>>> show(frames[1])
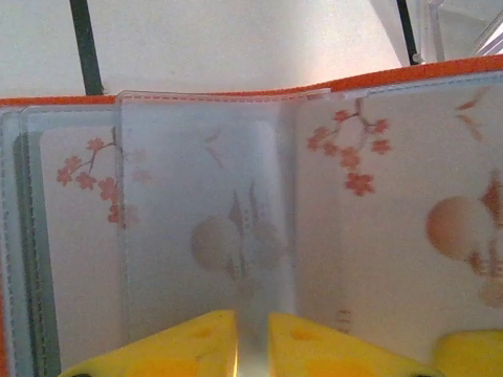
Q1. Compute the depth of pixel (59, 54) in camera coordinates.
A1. 9.5 centimetres

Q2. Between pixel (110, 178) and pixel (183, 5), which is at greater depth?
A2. pixel (183, 5)

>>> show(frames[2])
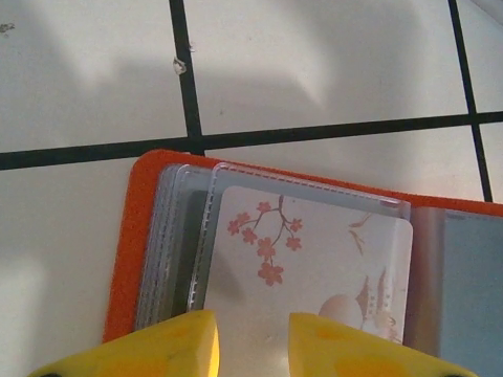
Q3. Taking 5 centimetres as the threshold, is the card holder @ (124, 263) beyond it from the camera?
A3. yes

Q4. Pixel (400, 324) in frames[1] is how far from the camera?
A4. 9.1 centimetres

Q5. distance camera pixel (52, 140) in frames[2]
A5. 9.6 centimetres

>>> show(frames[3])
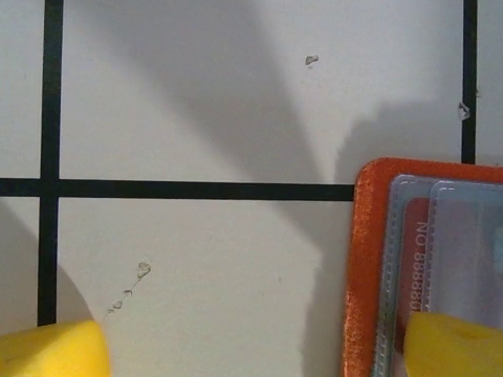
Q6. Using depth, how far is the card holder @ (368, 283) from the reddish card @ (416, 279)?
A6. 1.1 centimetres

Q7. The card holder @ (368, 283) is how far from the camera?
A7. 9.8 centimetres

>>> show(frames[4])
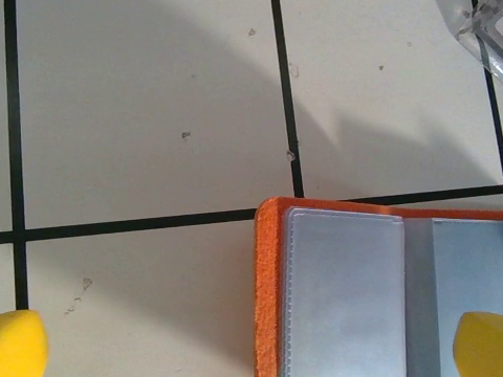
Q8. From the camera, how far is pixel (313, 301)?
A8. 14.0 centimetres

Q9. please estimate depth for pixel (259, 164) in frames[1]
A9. 10.0 centimetres

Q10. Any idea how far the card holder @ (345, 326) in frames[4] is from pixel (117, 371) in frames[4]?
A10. 7.8 centimetres

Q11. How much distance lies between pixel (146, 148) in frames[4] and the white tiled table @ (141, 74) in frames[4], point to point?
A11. 2.8 centimetres

